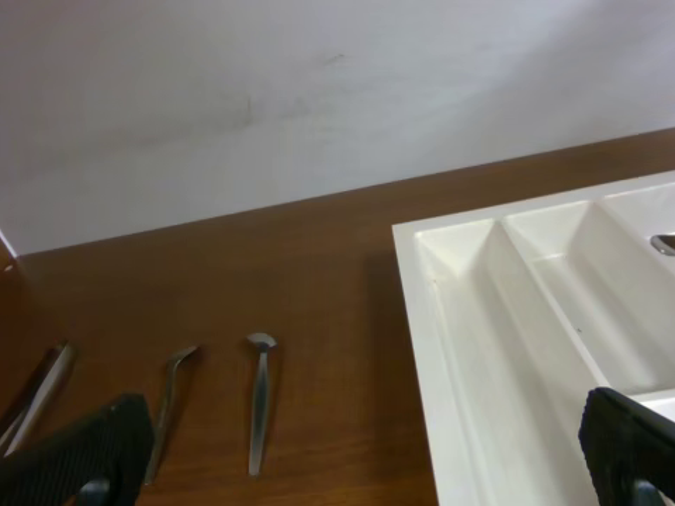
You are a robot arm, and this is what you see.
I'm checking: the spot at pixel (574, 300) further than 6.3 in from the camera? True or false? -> true
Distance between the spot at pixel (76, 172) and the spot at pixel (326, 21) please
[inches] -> about 15.2 in
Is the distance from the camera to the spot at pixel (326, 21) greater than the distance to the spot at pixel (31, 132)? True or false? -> false
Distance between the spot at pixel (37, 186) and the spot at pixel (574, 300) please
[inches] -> about 26.6 in
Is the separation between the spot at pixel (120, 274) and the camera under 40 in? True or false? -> true
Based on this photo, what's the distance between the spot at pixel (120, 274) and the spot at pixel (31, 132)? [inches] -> about 8.8 in
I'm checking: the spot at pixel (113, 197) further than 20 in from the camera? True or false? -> true
